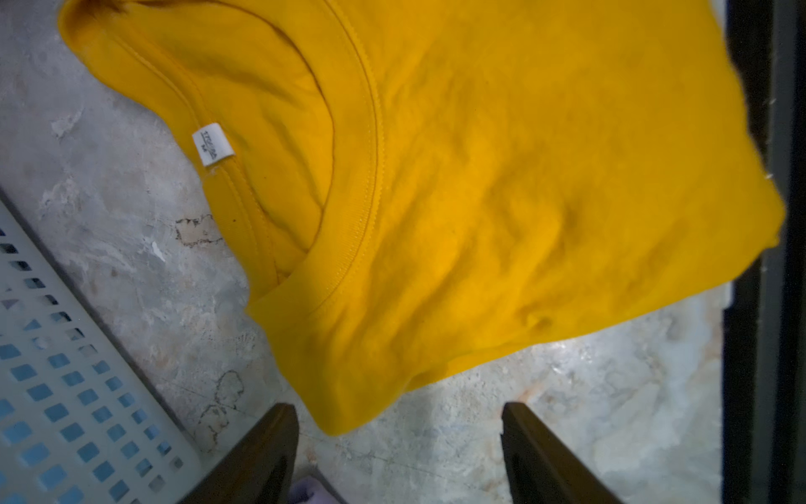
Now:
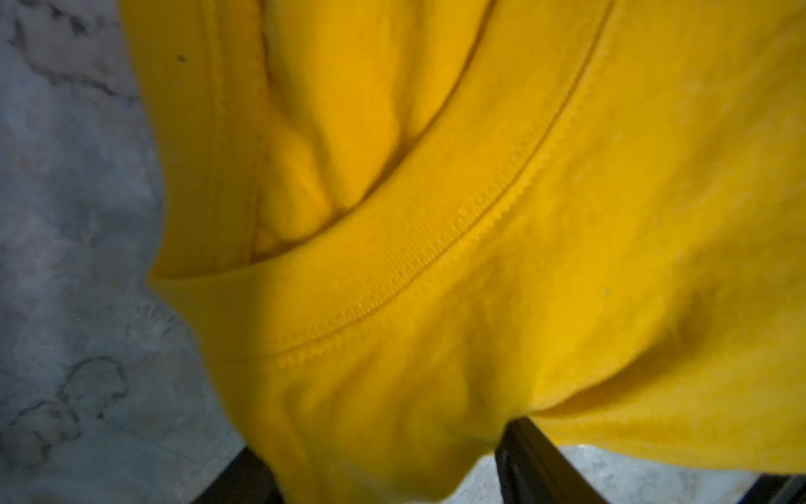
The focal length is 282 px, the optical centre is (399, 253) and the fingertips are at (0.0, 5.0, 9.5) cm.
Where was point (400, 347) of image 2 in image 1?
[356, 302]
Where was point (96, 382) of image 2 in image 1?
[229, 386]
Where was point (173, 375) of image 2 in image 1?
[262, 372]
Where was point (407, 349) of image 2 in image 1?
[361, 306]
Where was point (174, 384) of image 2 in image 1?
[263, 377]
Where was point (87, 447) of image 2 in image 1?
[232, 430]
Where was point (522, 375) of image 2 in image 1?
[425, 299]
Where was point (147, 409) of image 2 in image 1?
[254, 397]
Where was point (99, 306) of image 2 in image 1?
[223, 342]
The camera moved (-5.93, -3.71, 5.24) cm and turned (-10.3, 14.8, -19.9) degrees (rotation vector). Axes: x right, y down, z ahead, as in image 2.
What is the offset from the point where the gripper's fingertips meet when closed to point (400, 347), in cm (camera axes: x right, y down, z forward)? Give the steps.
In image 1: (356, 302)
Lens distortion: small
With the camera's turn undone = (356, 302) rotated by (10.3, -14.8, 19.9) degrees = (272, 221)
Disparity in x = 272 - 400 = -128 px
Pixels from centre = 272 - 399 = -127 px
Depth = (focal length · move right - pixels from centre · move ahead) / disparity = (282 · (-5.93) - (-127) · 5.24) / (-128) = (-1672.26 - (-665.48)) / (-128) = -1006.78 / (-128) = 7.9 cm
Right of the camera ≈ 0.0 cm
Down from the camera ≈ 2.4 cm
Offset = (right, down, depth) - fingertips = (0.0, 2.4, 7.9) - (0.0, 5.0, 9.5) = (0.0, -2.6, -1.6) cm
Between the fingers? no
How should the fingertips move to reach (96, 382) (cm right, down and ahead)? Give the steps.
In image 1: (229, 386)
Lens distortion: small
With the camera's turn undone = (229, 386) rotated by (10.3, -14.8, 19.9) degrees = (87, 263)
Disparity in y = 263 - 382 = -119 px
Pixels from centre = 263 - 253 = 10 px
Depth = (focal length · move down - pixels from centre · move ahead) / disparity = (282 · (-3.71) - 10 · 5.24) / (-119) = (-1046.22 - 52.4) / (-119) = -1098.62 / (-119) = 9.2 cm
Right of the camera ≈ -10.0 cm
Down from the camera ≈ 4.0 cm
Offset = (right, down, depth) - fingertips = (-10.0, 4.0, 9.2) - (0.0, 5.0, 9.5) = (-10.0, -1.0, -0.3) cm
Between the fingers? no
